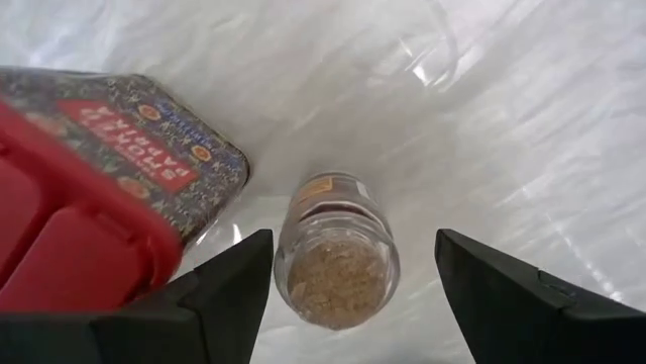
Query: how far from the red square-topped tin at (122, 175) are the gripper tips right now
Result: Approximately 7.0 cm
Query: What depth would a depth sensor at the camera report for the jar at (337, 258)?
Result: Approximately 9.3 cm
